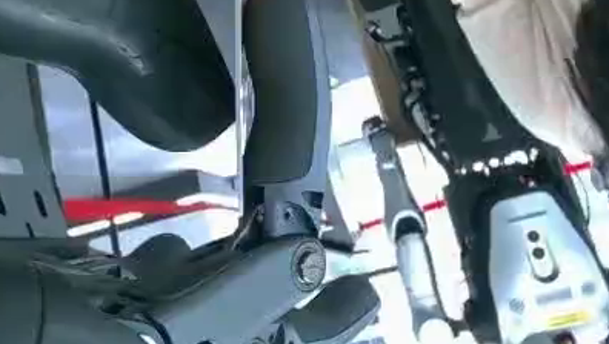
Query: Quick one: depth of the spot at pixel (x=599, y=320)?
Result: Roughly 175.5 centimeters
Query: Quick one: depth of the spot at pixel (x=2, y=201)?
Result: Roughly 99.7 centimeters
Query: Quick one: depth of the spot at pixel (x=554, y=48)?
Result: Roughly 75.0 centimeters
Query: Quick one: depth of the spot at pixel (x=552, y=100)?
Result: Roughly 75.2 centimeters
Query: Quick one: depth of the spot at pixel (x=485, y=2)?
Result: Roughly 79.8 centimeters
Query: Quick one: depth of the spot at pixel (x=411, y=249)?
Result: Roughly 182.4 centimeters
